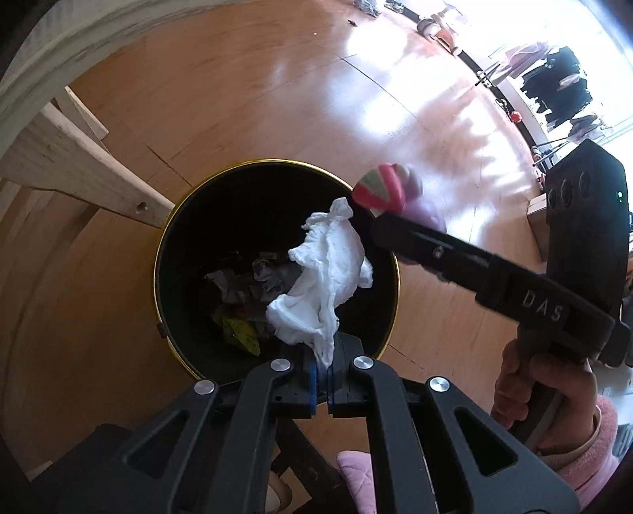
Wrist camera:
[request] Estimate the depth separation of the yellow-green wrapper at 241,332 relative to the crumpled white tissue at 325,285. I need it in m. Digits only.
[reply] 0.290
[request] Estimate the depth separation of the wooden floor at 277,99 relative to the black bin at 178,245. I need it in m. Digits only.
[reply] 0.380
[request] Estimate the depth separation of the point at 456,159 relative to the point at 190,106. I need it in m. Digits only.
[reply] 0.430
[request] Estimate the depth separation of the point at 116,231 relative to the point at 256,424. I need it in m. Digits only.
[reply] 0.343
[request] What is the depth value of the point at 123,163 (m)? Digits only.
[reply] 0.414
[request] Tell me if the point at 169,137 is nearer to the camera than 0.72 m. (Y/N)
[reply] Y.
